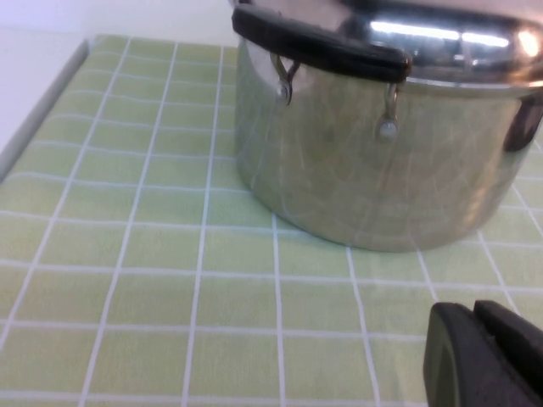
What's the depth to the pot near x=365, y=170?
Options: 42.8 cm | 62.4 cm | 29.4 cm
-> 29.4 cm
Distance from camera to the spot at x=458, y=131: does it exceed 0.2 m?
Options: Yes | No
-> Yes
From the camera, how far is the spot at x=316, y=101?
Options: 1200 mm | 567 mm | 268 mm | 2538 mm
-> 268 mm
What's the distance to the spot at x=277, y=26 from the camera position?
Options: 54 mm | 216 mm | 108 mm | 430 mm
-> 216 mm
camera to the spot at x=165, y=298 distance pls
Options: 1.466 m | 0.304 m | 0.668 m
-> 0.304 m
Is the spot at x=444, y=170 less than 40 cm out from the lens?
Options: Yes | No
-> Yes
